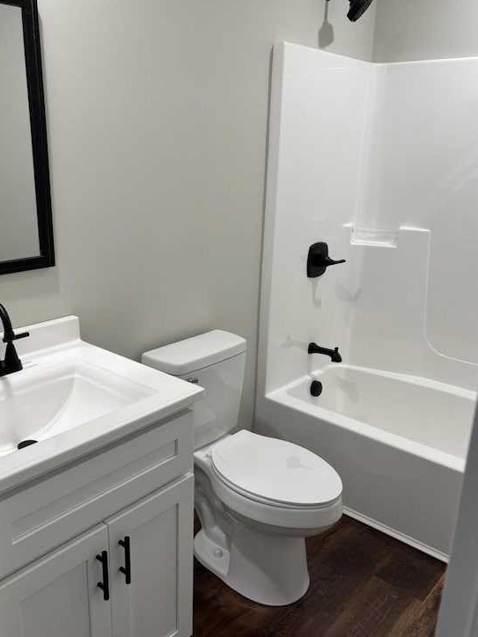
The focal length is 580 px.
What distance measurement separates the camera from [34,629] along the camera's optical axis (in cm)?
125

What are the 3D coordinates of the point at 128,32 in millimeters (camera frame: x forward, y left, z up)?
(1776, 339, 879)

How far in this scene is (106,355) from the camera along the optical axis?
5.68 ft

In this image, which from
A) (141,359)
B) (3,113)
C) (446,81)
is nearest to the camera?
(3,113)

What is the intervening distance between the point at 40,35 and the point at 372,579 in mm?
2102

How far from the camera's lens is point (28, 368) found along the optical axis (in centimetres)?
162

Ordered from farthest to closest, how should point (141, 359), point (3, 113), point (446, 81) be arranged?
point (446, 81) > point (141, 359) > point (3, 113)

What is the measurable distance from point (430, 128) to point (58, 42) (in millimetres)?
1765

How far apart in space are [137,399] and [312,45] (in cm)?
174

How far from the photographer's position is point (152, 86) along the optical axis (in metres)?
1.88

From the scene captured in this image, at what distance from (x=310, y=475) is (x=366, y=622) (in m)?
0.52

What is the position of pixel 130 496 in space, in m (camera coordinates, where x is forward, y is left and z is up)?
(1.41, 0.27, -0.44)

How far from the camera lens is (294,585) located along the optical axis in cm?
202

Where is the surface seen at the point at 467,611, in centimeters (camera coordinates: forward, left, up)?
(52, -20, -26)

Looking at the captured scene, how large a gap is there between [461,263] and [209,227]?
4.11 ft

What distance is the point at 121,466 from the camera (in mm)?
1367

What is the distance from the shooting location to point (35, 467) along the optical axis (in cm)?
115

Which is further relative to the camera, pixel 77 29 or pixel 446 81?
pixel 446 81

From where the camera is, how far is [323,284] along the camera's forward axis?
111 inches

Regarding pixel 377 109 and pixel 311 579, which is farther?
pixel 377 109

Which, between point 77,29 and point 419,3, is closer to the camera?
point 77,29

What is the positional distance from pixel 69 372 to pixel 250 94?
1284 millimetres

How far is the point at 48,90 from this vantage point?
1.61 metres
